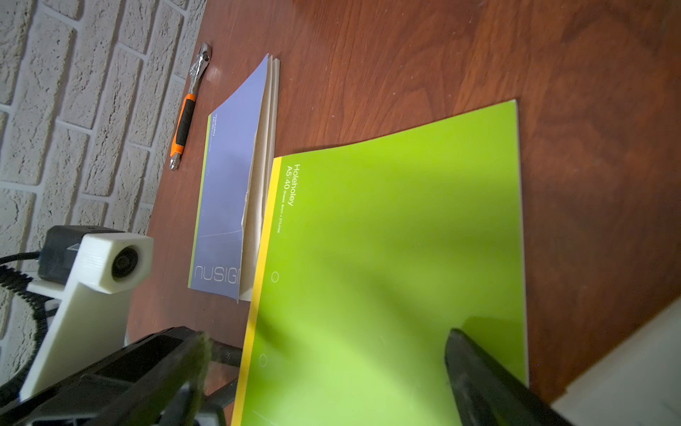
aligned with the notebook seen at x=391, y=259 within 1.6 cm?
no
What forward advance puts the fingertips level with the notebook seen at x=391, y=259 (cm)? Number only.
3.6
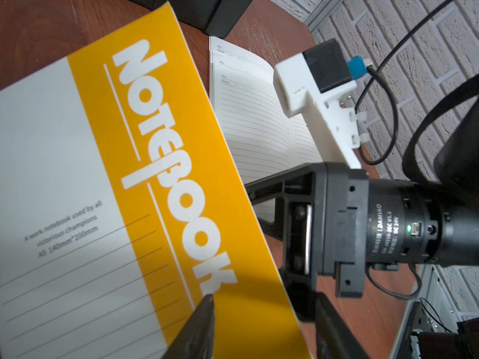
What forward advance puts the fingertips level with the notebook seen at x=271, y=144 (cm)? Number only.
22.6
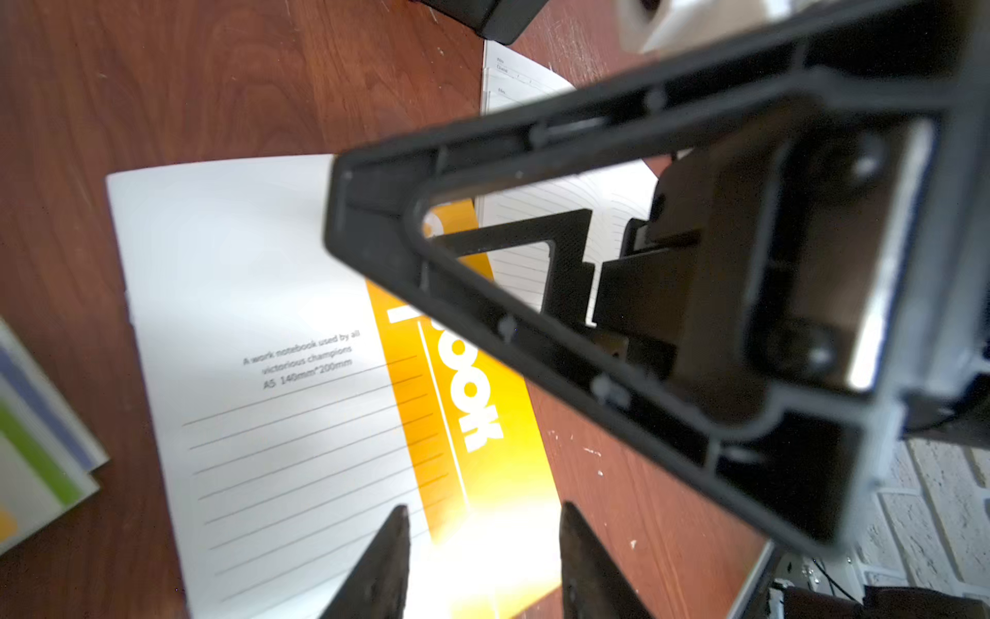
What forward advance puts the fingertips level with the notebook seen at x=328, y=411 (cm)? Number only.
6.2
